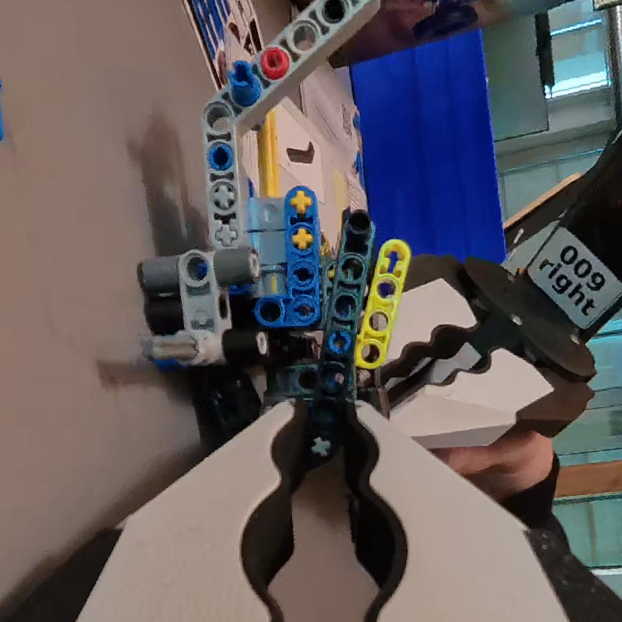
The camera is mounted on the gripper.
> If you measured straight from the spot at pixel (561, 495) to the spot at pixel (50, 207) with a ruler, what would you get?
4168 millimeters
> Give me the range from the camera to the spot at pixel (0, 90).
115 millimeters
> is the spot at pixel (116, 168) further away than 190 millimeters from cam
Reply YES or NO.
NO
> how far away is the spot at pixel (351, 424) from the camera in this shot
122 millimeters
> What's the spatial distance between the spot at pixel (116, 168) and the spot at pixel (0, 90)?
33 millimeters
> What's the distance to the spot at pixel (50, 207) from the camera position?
120 millimeters
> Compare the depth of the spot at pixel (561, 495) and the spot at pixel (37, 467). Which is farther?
The spot at pixel (561, 495)
